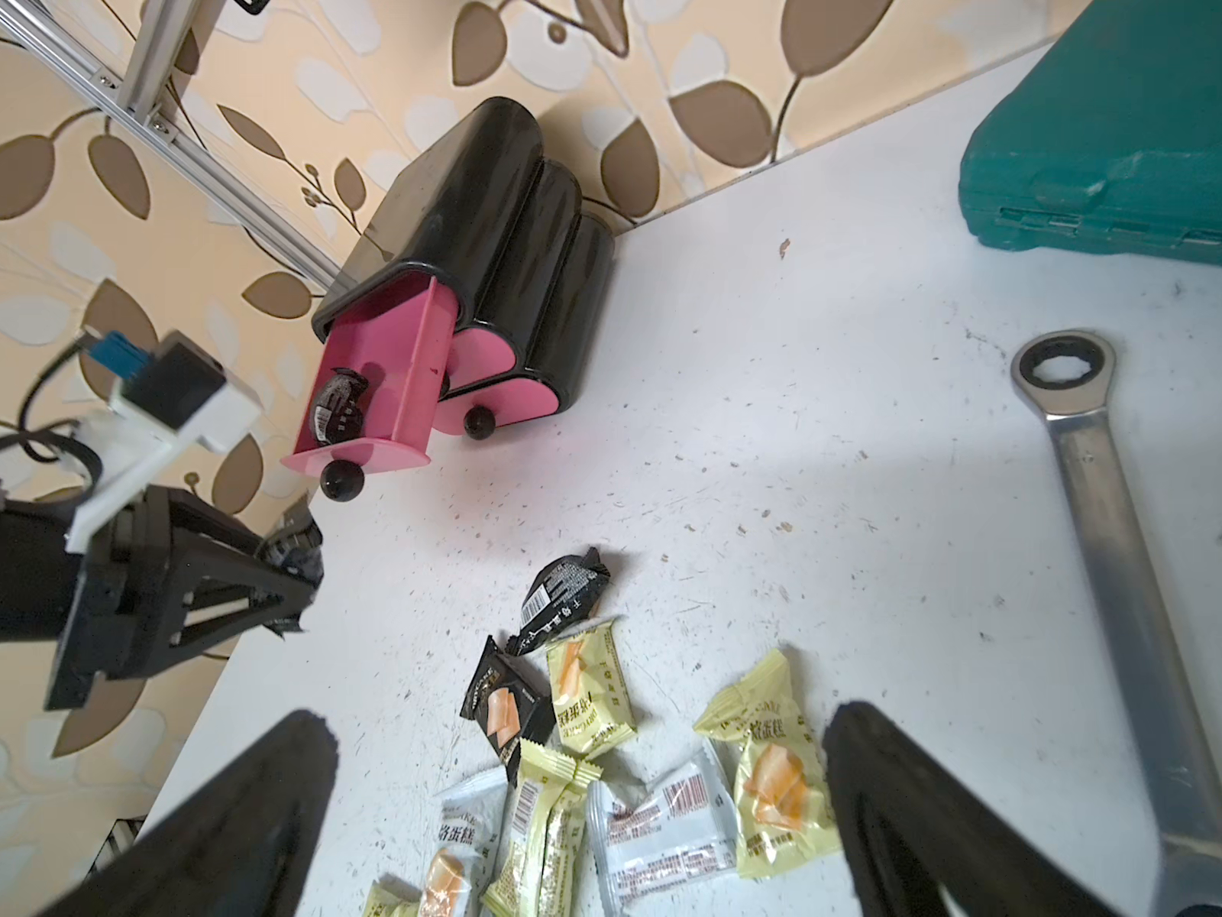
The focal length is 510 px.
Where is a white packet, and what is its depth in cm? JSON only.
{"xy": [473, 804], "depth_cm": 31.2}
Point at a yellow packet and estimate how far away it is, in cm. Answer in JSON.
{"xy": [752, 717], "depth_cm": 22.6}
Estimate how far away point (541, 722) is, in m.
0.32
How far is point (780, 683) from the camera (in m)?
0.23
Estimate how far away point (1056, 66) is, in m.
0.26
